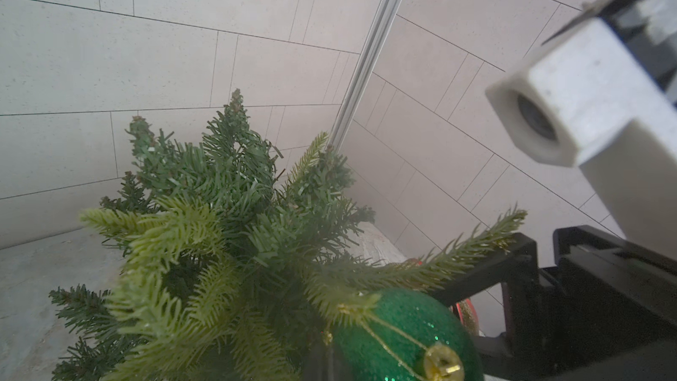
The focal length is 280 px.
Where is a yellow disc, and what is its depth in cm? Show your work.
Pixel: (444, 369)
Endpoints: (428, 380), (459, 358)
Size in the image = √((459 − 428)² + (380 − 358)²) = 38 px
Actual size ≈ 1.2 cm
Depth = focal length × actual size / size in the image = 280 × 1.2 / 38 = 8.8 cm
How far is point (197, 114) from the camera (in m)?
0.52
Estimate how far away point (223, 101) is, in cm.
54.1
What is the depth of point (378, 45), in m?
0.70
